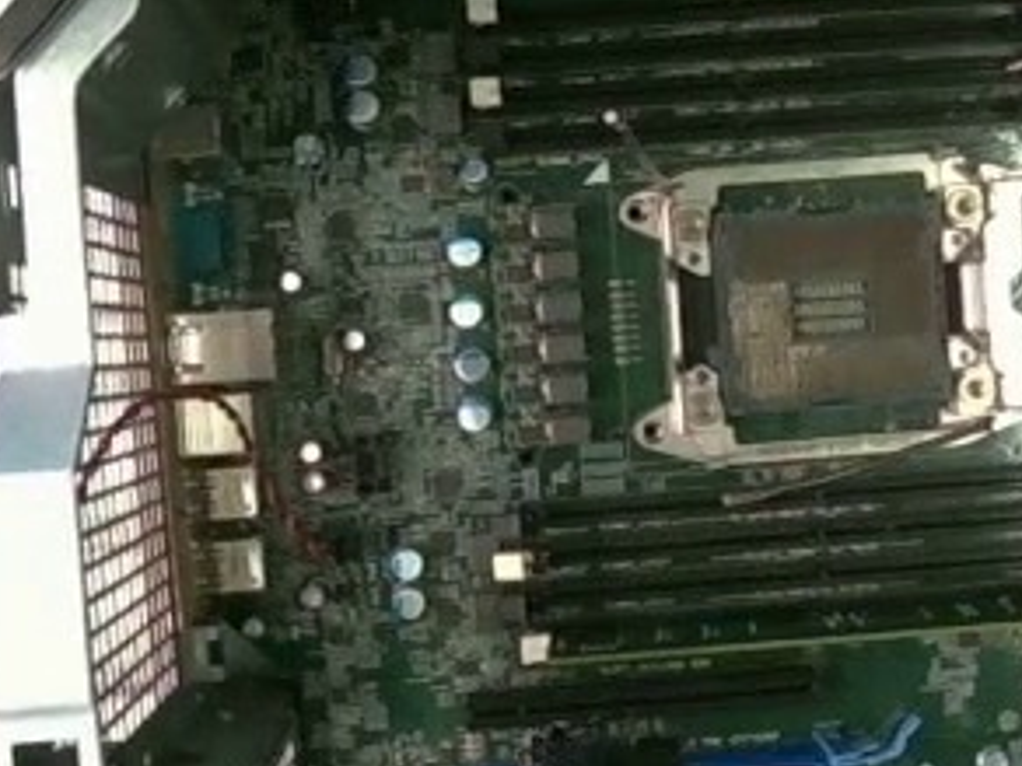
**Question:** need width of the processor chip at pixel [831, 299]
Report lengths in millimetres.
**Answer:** 57 millimetres

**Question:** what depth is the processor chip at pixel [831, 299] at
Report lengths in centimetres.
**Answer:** 35.0 centimetres

